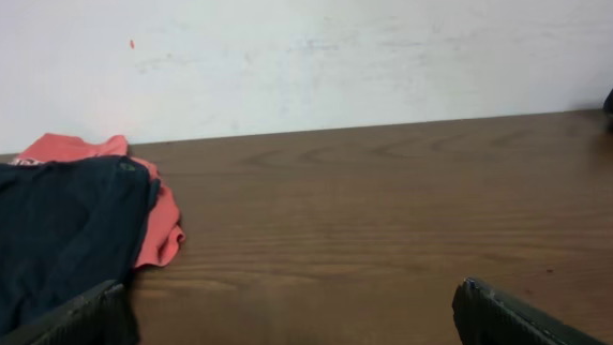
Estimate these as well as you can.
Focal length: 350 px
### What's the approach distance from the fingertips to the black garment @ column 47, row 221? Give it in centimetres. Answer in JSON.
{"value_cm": 20.1}

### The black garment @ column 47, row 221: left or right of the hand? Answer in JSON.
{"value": "left"}

